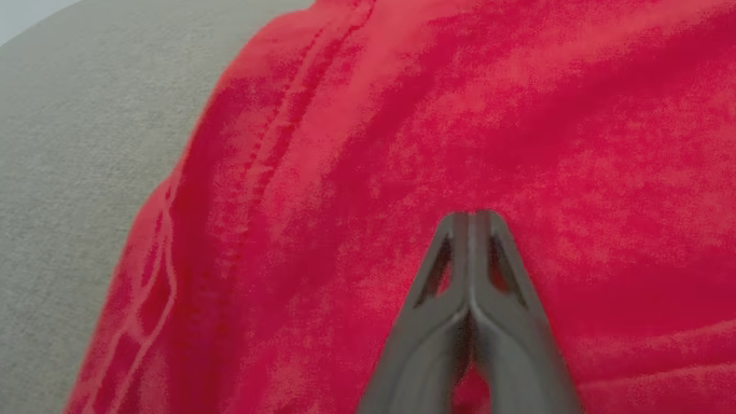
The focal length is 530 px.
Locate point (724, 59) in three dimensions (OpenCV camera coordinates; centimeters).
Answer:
(8.2, -3.5, 10.9)

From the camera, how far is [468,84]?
0.12 metres

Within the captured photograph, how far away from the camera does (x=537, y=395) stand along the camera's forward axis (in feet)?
0.21

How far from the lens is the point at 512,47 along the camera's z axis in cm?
12.3

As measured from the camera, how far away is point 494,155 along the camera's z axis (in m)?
0.12

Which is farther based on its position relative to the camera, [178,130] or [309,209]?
[178,130]

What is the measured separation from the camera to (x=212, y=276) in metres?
0.13

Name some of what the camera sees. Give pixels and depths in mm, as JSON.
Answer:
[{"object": "garment", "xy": [608, 107], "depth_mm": 114}]

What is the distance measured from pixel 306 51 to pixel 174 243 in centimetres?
5.7

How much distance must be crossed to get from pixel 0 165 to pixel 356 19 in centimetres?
28.0

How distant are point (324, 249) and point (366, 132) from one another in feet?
0.09

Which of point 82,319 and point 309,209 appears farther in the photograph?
point 82,319

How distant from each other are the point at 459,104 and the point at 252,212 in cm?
5.5

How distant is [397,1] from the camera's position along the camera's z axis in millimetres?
139

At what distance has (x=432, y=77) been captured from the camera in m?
0.13

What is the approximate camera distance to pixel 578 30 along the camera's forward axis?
0.12 m

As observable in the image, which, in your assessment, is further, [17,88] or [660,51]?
[17,88]

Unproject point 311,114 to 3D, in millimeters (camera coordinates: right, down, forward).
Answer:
(-13, -23, 137)
